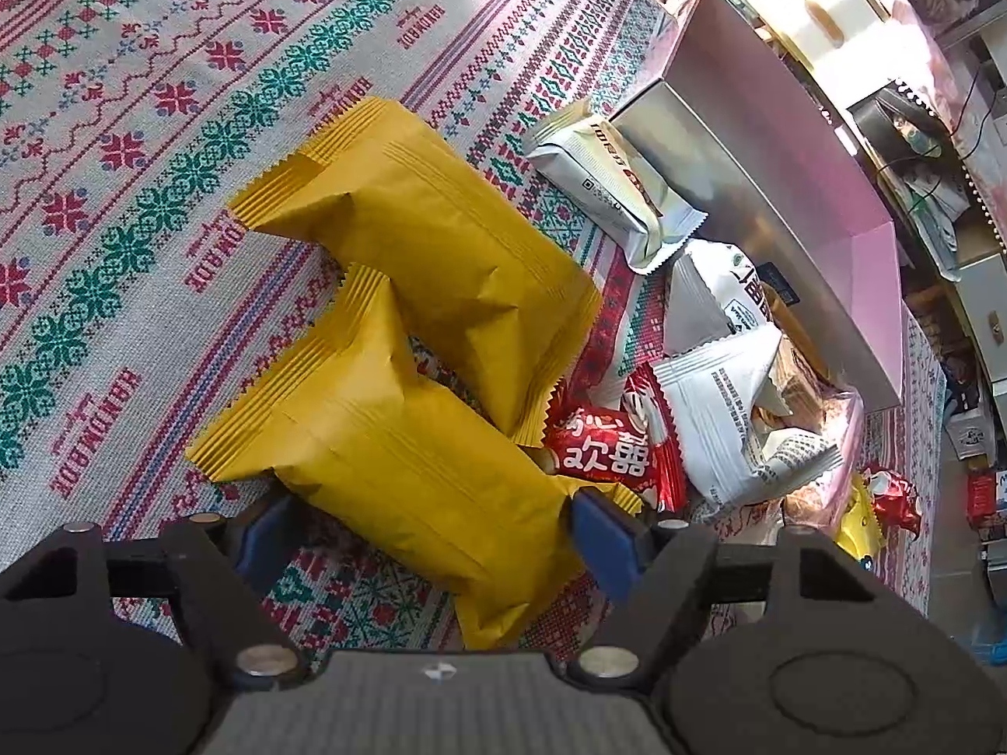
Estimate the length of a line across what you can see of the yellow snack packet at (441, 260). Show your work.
Actual size ≈ 10.6 cm
Edge pixels: (300, 147), (571, 364)
Size in pixels = sqrt((571 - 300)^2 + (364 - 147)^2) = 347 px
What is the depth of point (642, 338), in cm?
23.7
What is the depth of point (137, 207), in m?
0.15
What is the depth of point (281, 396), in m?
0.14
